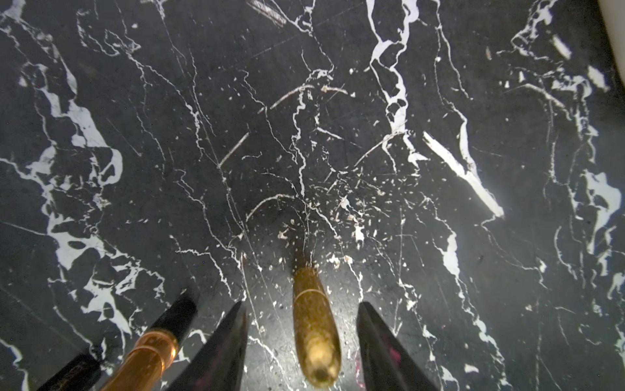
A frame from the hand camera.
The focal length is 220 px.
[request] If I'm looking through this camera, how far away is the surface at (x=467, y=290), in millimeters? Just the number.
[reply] 155
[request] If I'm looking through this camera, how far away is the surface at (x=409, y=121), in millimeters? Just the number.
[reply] 147
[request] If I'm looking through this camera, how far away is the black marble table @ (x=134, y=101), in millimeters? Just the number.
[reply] 133
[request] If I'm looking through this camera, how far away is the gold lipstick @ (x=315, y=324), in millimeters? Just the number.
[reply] 87
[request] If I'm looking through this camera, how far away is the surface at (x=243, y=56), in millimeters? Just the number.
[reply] 137
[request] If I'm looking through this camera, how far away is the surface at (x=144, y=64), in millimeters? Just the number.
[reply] 133
